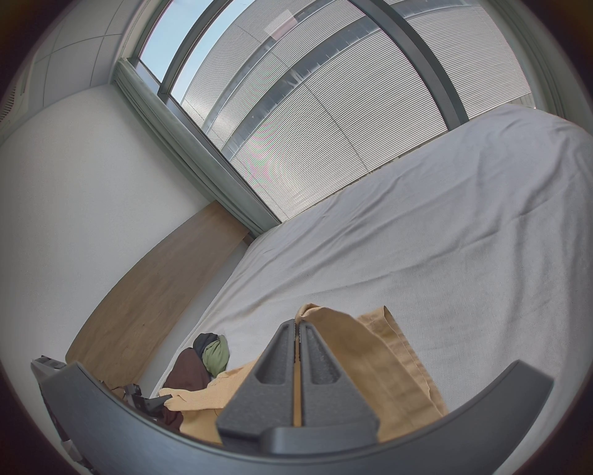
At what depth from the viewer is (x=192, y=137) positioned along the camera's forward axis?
92.3 cm

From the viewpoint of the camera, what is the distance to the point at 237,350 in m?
0.387

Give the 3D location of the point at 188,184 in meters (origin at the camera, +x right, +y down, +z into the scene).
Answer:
(-0.907, -0.450, 1.161)

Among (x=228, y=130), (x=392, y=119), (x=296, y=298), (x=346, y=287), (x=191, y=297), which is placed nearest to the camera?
(x=346, y=287)

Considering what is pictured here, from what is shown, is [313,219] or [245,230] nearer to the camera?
[313,219]

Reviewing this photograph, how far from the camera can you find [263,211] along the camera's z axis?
3.924 ft

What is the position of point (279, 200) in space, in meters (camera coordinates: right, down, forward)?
(-0.124, -0.274, 1.169)

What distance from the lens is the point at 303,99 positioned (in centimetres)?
74.4

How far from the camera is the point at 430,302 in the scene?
0.599ft

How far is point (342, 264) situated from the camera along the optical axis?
394 mm

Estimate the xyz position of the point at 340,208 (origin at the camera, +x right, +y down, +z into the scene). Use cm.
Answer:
(19.4, -12.8, 68.2)

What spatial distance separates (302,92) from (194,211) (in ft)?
3.672

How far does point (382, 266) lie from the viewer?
0.302 metres

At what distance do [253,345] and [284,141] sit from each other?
3.446ft

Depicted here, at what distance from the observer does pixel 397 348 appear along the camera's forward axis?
16.5cm

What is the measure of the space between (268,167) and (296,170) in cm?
20.0

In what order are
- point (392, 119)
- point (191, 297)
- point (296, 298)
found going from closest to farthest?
point (296, 298)
point (392, 119)
point (191, 297)

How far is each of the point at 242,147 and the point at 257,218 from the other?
1.773 feet

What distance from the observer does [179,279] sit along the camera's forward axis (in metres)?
0.809

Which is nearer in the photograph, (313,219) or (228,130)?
(313,219)

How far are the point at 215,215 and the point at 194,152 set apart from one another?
0.502 meters

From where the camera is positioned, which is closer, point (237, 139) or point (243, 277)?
point (243, 277)

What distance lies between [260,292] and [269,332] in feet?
0.686
